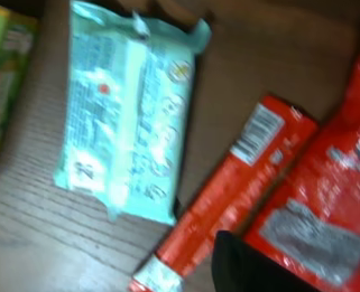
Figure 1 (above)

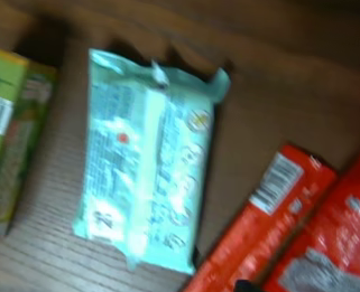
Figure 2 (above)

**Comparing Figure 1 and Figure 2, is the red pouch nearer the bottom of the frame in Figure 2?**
yes

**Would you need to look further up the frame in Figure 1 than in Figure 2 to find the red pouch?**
yes

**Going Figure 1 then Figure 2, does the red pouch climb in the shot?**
no

